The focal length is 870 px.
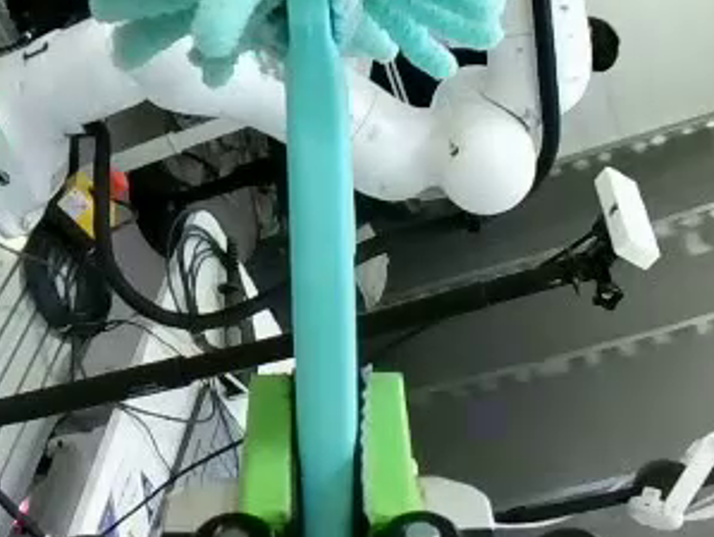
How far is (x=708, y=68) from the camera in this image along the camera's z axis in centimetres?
362.8

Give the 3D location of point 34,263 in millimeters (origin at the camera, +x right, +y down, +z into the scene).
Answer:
(-393, -1, 1010)

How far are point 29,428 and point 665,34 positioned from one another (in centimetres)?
336.4

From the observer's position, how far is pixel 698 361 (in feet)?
10.464

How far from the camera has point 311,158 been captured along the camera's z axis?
0.426ft

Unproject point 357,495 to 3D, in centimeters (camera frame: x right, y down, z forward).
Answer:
(0.0, 3.4, 12.6)

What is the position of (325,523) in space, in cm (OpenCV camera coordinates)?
(-0.4, 3.8, 12.4)

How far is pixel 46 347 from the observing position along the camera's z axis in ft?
3.350

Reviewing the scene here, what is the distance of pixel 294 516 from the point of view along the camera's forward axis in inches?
4.67

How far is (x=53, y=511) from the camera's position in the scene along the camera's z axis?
88.8cm

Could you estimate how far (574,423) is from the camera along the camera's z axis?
126.65 inches

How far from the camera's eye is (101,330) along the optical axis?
1106 mm

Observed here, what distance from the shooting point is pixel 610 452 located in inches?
121.53
